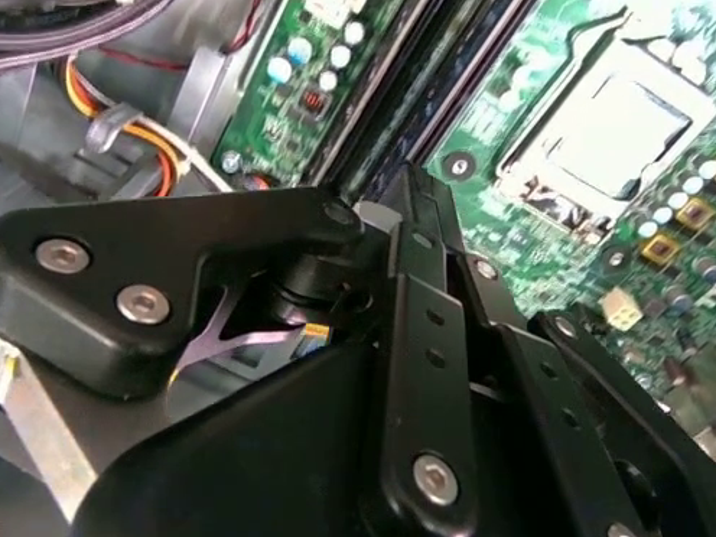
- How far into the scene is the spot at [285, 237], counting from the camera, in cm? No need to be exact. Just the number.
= 11
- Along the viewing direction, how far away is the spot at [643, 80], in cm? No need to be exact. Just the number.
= 18
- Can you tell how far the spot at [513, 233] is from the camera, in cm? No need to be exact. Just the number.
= 23
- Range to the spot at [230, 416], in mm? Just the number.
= 70
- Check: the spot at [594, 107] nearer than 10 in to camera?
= Yes.
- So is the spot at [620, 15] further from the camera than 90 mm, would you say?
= Yes.
